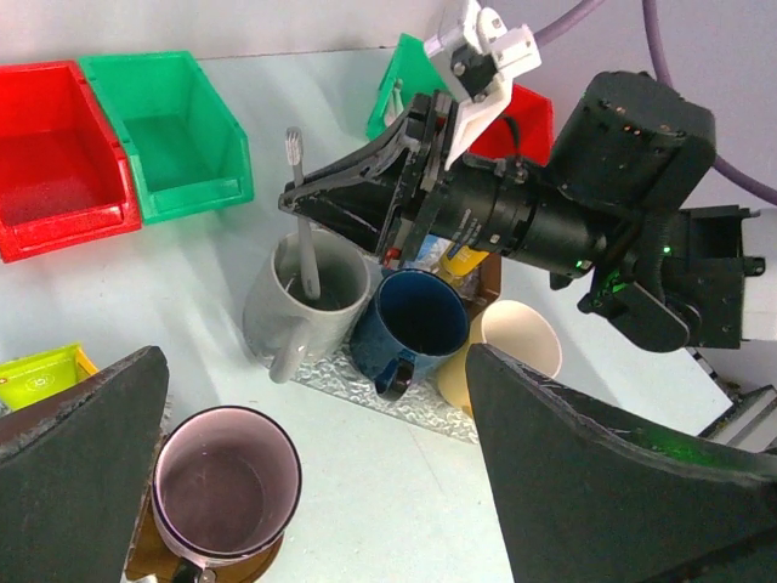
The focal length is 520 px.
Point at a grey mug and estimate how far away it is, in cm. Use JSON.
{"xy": [299, 311], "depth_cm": 42.6}
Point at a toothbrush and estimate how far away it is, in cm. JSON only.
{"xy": [308, 270], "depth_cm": 45.9}
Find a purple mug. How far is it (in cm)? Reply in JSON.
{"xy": [227, 484], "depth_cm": 38.8}
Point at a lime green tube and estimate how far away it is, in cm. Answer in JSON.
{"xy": [33, 373], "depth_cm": 26.0}
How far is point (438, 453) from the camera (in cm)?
48.9
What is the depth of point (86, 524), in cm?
9.9
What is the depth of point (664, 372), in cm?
64.3
